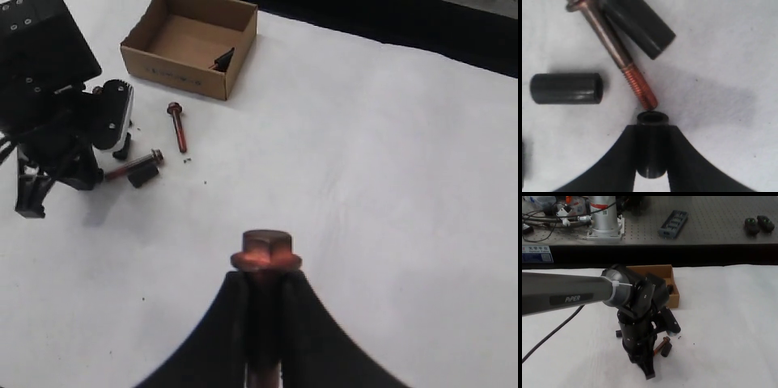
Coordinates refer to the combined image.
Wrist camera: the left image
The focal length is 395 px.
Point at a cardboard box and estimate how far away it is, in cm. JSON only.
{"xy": [190, 41], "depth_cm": 60.2}
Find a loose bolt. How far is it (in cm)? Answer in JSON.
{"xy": [176, 126], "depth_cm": 51.9}
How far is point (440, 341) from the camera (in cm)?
40.6
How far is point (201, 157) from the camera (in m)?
0.51
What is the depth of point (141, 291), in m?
0.43
